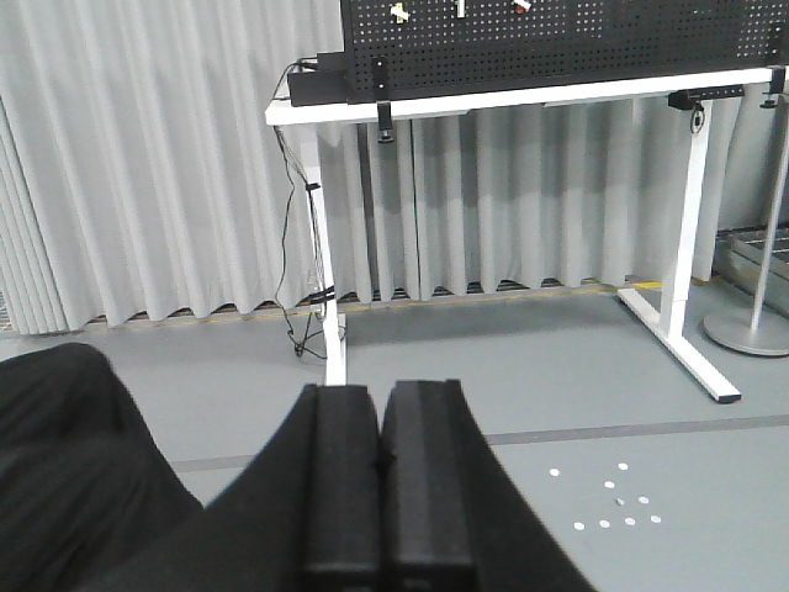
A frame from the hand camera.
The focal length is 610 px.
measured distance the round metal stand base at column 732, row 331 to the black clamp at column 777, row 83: 85.1 centimetres
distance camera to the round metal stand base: 189.2 centimetres
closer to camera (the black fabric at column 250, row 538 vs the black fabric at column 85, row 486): the black fabric at column 250, row 538
